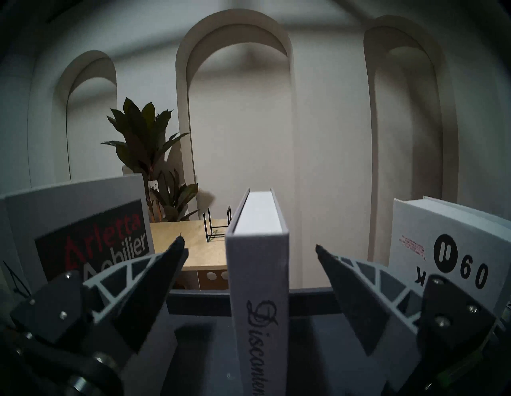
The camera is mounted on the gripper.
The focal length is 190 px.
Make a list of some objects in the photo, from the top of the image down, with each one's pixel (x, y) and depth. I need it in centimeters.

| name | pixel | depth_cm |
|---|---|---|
| green potted plant | [143, 131] | 108.1 |
| green potted plant | [173, 198] | 132.2 |

